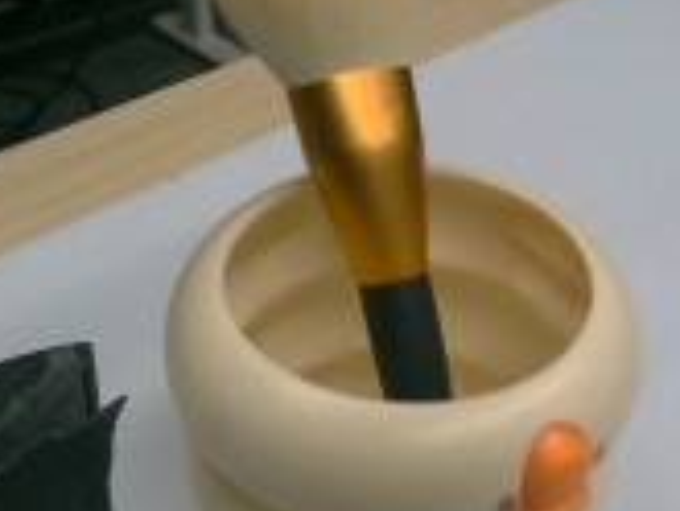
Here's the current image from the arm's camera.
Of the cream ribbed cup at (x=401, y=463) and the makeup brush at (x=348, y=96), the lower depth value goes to the cream ribbed cup.
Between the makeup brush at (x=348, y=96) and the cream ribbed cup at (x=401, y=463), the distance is 78 millimeters.
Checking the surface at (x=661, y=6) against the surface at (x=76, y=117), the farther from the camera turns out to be the surface at (x=76, y=117).
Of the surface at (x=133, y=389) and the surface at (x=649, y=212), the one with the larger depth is the surface at (x=649, y=212).
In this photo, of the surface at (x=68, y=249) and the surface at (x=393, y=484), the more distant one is the surface at (x=68, y=249).
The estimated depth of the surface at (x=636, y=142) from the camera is 423 millimeters.
